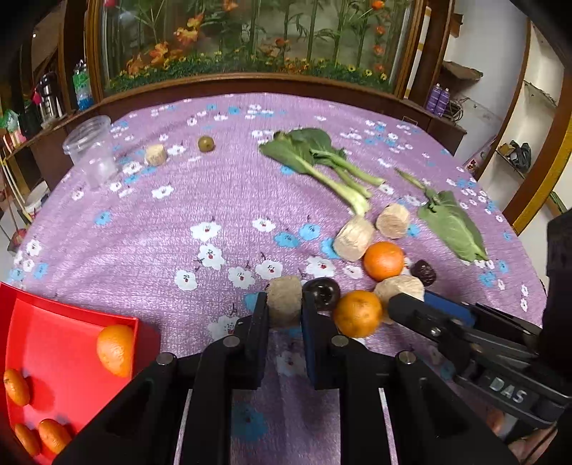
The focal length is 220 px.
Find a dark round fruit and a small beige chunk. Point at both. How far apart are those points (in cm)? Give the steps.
Dark round fruit: pixel (324, 293), depth ≈ 14.1 cm
Small beige chunk: pixel (284, 302), depth ≈ 11.3 cm
Difference in the image plane ≈ 2.6 cm
Depth difference = 14.1 - 11.3 = 2.8 cm
Straight-line distance = √(difference in the image plane² + depth difference²) = √(2.6² + 2.8²) = 3.8 cm
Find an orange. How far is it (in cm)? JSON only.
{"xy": [358, 313], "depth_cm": 12.6}
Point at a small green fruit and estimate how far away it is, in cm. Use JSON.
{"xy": [206, 143], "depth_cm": 27.0}
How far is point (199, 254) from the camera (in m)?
0.174
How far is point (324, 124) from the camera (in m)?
0.392
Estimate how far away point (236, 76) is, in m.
0.853
